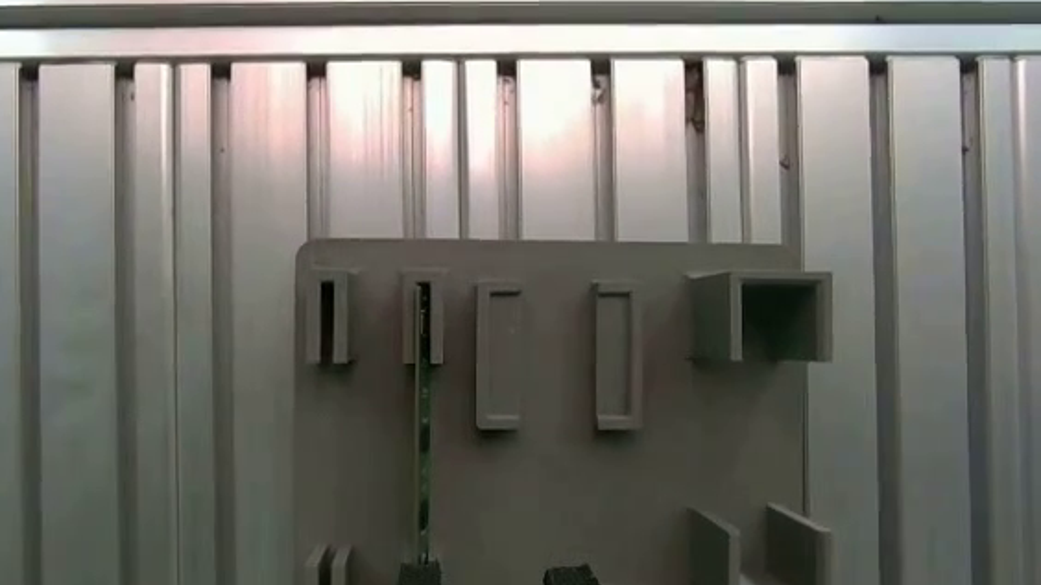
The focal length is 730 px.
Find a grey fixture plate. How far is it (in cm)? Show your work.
Pixel: (580, 447)
Endpoints: (293, 491), (803, 498)
Apparent size = sqrt((803 - 293)^2 + (498 - 491)^2) = 510 px
Real size: about 20.8 cm
Depth = focal length * real size / apparent size = 730 * 20.8 / 510 = 29.8 cm
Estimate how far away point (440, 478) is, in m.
0.294
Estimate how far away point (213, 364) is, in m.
0.302
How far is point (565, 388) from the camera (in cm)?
29.5
